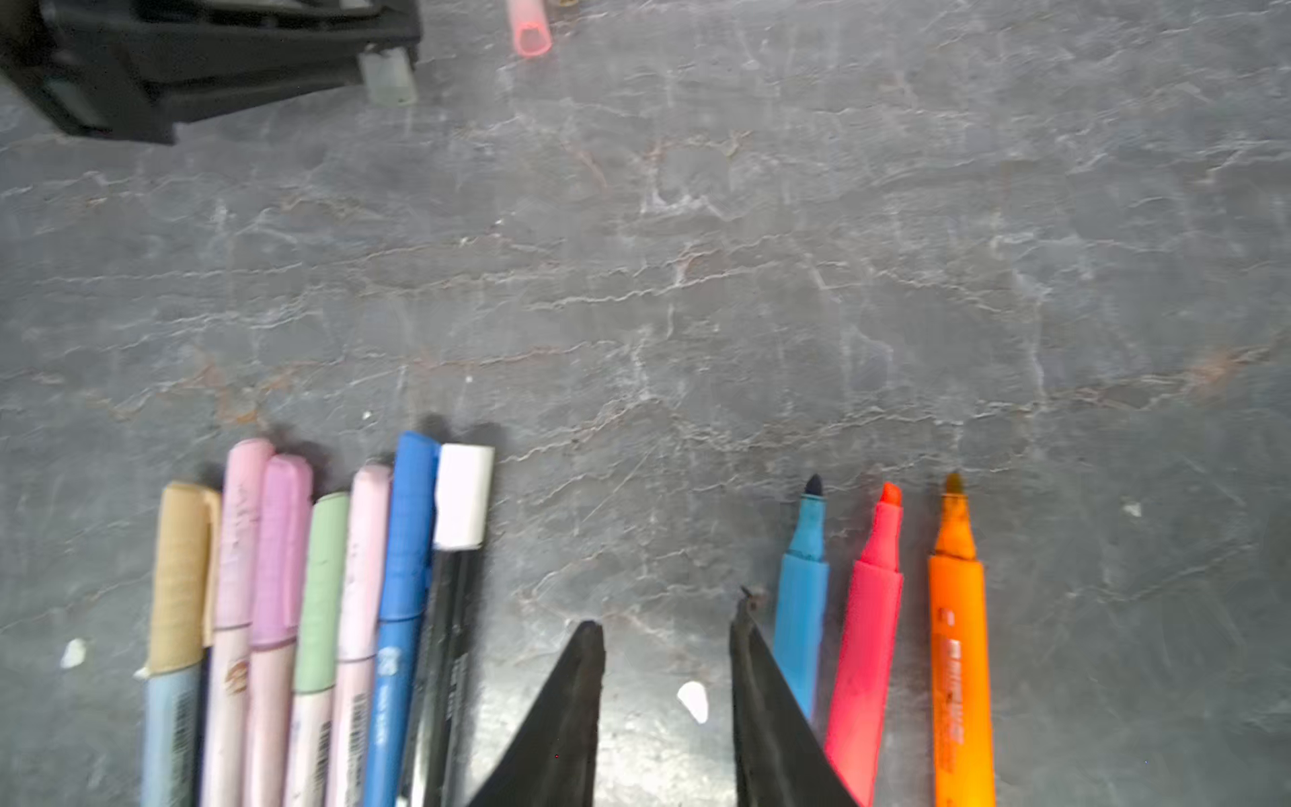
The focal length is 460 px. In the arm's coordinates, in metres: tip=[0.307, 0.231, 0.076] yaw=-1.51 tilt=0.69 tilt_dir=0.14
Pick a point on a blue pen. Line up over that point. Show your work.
Blue pen: at (804, 569)
Where the gripper would land: (670, 594)
Gap right in the image ≈ 0.043 m
Gap up in the image ≈ 0.009 m
Image right, in the arm's axes = (cos(yaw), sin(yaw)) = (cos(-1.51), sin(-1.51)) = (0.061, -0.998)
Image up, in the arm's axes = (-sin(yaw), cos(yaw)) = (0.998, 0.061)
Move = gap right × image right + gap up × image up = 0.043 × (0.061, -0.998) + 0.009 × (0.998, 0.061) = (0.012, -0.042) m
Target = tip + move = (0.307, 0.231) + (0.012, -0.042) = (0.319, 0.189) m
Length of the move = √(0.012² + (-0.042)²) = 0.044 m
Lined up to begin with (within 0.02 m)? 0.044 ≥ 0.02, so no
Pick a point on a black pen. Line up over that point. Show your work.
Black pen: at (464, 480)
Where the gripper would land: (670, 594)
Gap right in the image ≈ -0.069 m
Gap up in the image ≈ 0.035 m
Image right, in the arm's axes = (cos(yaw), sin(yaw)) = (cos(-1.51), sin(-1.51)) = (0.061, -0.998)
Image up, in the arm's axes = (-sin(yaw), cos(yaw)) = (0.998, 0.061)
Move = gap right × image right + gap up × image up = -0.069 × (0.061, -0.998) + 0.035 × (0.998, 0.061) = (0.031, 0.071) m
Target = tip + move = (0.307, 0.231) + (0.031, 0.071) = (0.338, 0.302) m
Length of the move = √(0.031² + 0.071²) = 0.077 m
Lined up to begin with (within 0.02 m)? 0.077 ≥ 0.02, so no
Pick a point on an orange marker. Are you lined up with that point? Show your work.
Orange marker: at (957, 578)
Where the gripper would land: (670, 594)
Gap right in the image ≈ 0.090 m
Gap up in the image ≈ 0.008 m
Image right, in the arm's axes = (cos(yaw), sin(yaw)) = (cos(-1.51), sin(-1.51)) = (0.061, -0.998)
Image up, in the arm's axes = (-sin(yaw), cos(yaw)) = (0.998, 0.061)
Move = gap right × image right + gap up × image up = 0.090 × (0.061, -0.998) + 0.008 × (0.998, 0.061) = (0.013, -0.089) m
Target = tip + move = (0.307, 0.231) + (0.013, -0.089) = (0.320, 0.142) m
Length of the move = √(0.013² + (-0.089)²) = 0.090 m
Lined up (within 0.02 m)? 0.090 ≥ 0.02, so no
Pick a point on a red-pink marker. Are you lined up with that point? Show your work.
Red-pink marker: at (854, 738)
Where the gripper would land: (670, 594)
Gap right in the image ≈ 0.055 m
Gap up in the image ≈ -0.034 m
Image right, in the arm's axes = (cos(yaw), sin(yaw)) = (cos(-1.51), sin(-1.51)) = (0.061, -0.998)
Image up, in the arm's axes = (-sin(yaw), cos(yaw)) = (0.998, 0.061)
Move = gap right × image right + gap up × image up = 0.055 × (0.061, -0.998) + (-0.034) × (0.998, 0.061) = (-0.031, -0.057) m
Target = tip + move = (0.307, 0.231) + (-0.031, -0.057) = (0.276, 0.174) m
Length of the move = √((-0.031)² + (-0.057)²) = 0.065 m
Lined up (within 0.02 m)? 0.065 ≥ 0.02, so no
